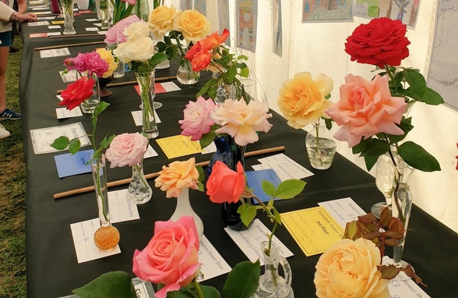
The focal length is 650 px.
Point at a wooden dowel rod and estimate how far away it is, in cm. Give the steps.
Position in the image: (156, 174)
Edges: (54, 197), (284, 147)
Apparent size = √((284 - 54)² + (197 - 147)²) = 235 px
Actual size ≈ 54.6 cm
Distance from the camera = focal length · actual size / apparent size = 650 · 54.6 / 235 = 151.0 cm
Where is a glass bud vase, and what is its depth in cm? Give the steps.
Position in the image: (101, 189)
Edges: (97, 159), (107, 250)
Apparent size = √((107 - 97)² + (250 - 159)²) = 92 px
Actual size ≈ 18.0 cm
Distance from the camera = focal length · actual size / apparent size = 650 · 18.0 / 92 = 127.2 cm
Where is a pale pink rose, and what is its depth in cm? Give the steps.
Position in the image: (366, 109)
Edges: (333, 118), (403, 98)
Apparent size = √((403 - 333)² + (118 - 98)²) = 73 px
Actual size ≈ 11.3 cm
Distance from the camera = focal length · actual size / apparent size = 650 · 11.3 / 73 = 100.6 cm
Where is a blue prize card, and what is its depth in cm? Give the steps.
Position in the image: (73, 163)
Edges: (57, 168), (93, 153)
Apparent size = √((93 - 57)² + (168 - 153)²) = 39 px
Actual size ≈ 9.6 cm
Distance from the camera = focal length · actual size / apparent size = 650 · 9.6 / 39 = 160.0 cm
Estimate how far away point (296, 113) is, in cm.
121.1
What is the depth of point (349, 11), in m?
1.777
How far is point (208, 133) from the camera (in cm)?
122.1
